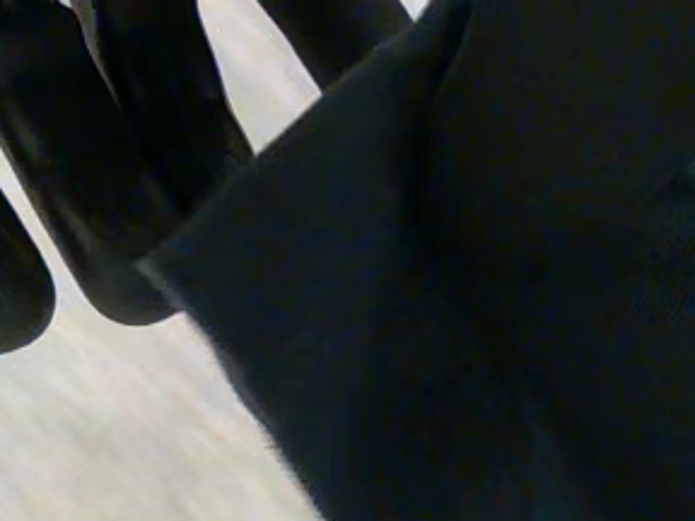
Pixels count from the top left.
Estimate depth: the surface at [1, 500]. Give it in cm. 60.3
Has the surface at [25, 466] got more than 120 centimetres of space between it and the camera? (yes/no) No
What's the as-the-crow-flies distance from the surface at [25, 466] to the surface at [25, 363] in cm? 7.0
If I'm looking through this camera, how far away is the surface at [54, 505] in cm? 61.3
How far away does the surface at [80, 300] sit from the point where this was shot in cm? 63.8
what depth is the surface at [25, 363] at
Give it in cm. 62.1
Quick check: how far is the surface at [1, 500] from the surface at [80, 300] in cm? 14.5
